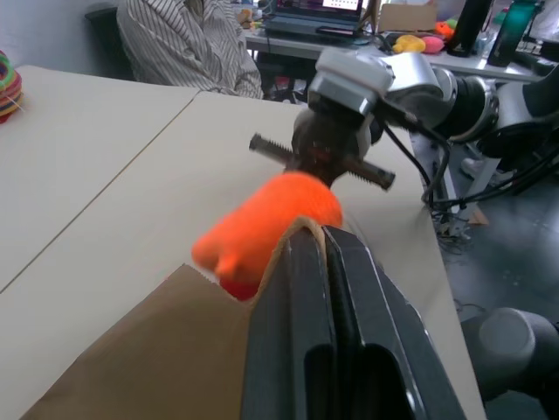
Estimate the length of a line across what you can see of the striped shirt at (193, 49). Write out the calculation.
Actual span ≈ 36.2 cm
Edge pixels: (125, 49), (245, 49)
Span in the image = 245 - 125 = 120 px
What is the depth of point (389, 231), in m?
0.408
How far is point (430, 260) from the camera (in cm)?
37.5
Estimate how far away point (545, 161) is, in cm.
36.1
